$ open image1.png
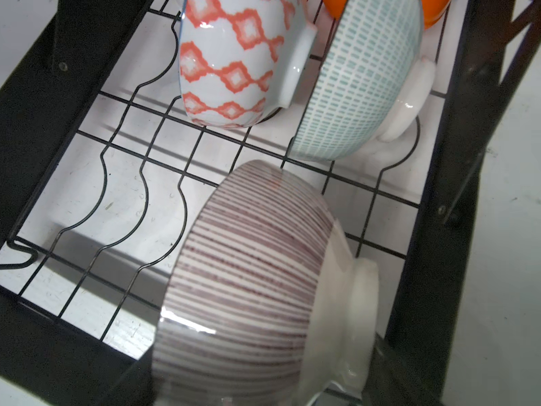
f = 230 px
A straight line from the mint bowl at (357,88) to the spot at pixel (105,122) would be 199 mm long.
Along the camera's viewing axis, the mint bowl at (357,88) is 102 mm out.
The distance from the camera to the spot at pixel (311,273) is 73 mm.
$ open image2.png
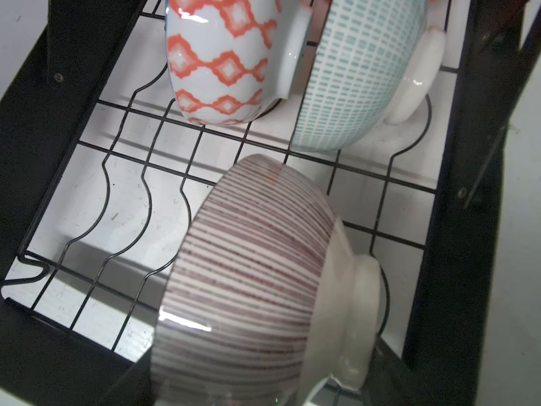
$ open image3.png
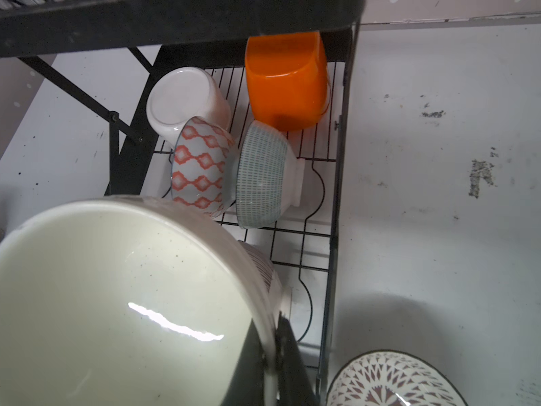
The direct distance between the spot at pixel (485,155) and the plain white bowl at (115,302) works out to 383 mm.
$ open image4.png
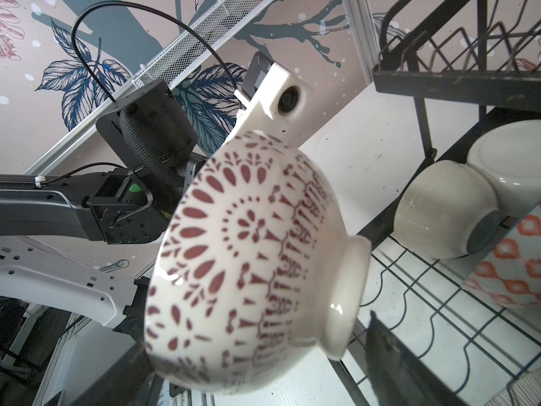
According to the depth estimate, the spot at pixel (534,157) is 251 mm from the camera.
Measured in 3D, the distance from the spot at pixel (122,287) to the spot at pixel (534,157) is 580 mm.
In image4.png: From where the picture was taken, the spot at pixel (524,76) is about 116 mm away.
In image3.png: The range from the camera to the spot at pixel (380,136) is 305 mm.
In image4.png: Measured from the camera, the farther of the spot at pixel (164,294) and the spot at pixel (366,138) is the spot at pixel (366,138).
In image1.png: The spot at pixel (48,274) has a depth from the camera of 167 mm.
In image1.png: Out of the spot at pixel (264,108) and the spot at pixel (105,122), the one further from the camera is the spot at pixel (105,122).
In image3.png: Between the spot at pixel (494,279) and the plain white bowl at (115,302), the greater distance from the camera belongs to the spot at pixel (494,279).
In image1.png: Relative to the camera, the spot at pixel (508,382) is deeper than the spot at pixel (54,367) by 34 mm.
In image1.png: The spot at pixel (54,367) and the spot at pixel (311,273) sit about 153 mm from each other.
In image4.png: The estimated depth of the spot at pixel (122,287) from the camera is 380 mm.
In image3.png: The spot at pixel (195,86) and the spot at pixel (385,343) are 361 mm apart.
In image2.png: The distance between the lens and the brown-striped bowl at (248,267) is 61 mm.
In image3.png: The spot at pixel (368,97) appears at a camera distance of 326 mm.
